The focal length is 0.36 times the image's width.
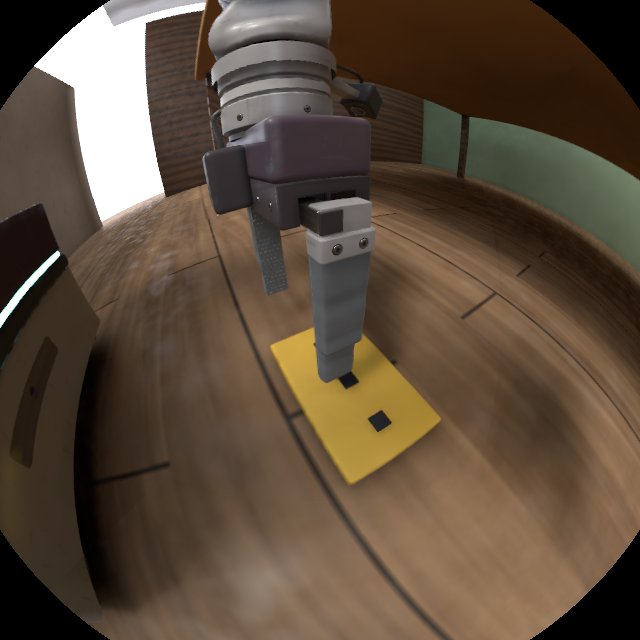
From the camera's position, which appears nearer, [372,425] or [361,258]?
[361,258]

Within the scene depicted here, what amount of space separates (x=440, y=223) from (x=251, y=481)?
66.5 cm

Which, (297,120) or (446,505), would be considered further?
(446,505)

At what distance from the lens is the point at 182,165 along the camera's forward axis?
58.70 inches

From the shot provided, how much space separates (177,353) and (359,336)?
0.734 ft

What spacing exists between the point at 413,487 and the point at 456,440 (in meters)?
0.056

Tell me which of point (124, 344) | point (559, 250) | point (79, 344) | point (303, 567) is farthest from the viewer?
point (559, 250)

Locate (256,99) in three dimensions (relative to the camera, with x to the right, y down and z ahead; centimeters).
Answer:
(-2.9, -10.0, 6.7)

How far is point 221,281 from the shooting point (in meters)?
0.350

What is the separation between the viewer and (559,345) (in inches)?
8.09

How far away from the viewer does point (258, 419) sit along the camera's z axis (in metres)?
0.182

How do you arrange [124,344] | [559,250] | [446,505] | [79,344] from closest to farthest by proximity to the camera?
[446,505] → [79,344] → [124,344] → [559,250]

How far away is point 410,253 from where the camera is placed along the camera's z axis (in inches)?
15.38

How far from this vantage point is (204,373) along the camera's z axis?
0.219m

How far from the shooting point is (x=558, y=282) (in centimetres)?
32.5

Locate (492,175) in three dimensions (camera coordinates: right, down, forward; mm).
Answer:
(2064, -1729, 1824)

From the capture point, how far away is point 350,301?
112mm

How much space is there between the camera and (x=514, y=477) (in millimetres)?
113

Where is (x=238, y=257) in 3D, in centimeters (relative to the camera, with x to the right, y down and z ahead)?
(-15.5, -11.9, 41.0)

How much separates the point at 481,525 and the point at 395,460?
9.8 cm

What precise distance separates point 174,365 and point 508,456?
355 millimetres

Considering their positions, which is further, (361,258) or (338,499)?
(338,499)

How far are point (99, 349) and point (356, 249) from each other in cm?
40.4
